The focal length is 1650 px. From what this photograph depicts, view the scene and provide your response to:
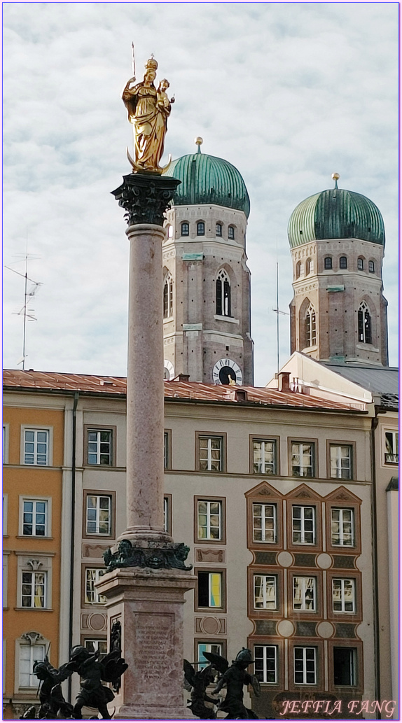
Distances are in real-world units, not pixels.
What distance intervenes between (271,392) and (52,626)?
16.0 metres

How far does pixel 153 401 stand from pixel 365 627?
2929cm

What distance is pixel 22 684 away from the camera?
186 feet

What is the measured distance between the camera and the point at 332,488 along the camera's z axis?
62500 mm

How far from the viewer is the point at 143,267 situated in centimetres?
3506

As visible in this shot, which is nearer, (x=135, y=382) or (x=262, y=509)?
(x=135, y=382)

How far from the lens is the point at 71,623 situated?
57.5m

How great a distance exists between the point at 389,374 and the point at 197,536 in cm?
2202

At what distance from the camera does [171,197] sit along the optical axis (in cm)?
3606

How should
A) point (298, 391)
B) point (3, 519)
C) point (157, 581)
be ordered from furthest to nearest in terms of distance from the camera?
1. point (298, 391)
2. point (3, 519)
3. point (157, 581)

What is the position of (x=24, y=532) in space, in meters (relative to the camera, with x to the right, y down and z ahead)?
(-6.23, 6.05, 58.50)

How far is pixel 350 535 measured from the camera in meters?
62.2

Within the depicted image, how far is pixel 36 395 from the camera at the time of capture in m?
59.7

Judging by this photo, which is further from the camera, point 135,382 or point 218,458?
point 218,458

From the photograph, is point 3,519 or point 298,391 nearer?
point 3,519

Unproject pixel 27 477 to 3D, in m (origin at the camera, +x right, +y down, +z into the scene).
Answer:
(-6.20, 4.16, 59.16)

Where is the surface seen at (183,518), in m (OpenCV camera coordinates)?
(-0.62, 5.70, 59.78)

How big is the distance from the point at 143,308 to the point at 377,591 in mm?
29585

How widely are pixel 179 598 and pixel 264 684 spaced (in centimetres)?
2729

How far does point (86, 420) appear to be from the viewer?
6009 cm

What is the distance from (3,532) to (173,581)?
83.9 ft

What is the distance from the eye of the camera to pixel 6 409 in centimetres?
5925

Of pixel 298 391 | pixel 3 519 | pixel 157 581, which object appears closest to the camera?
pixel 157 581
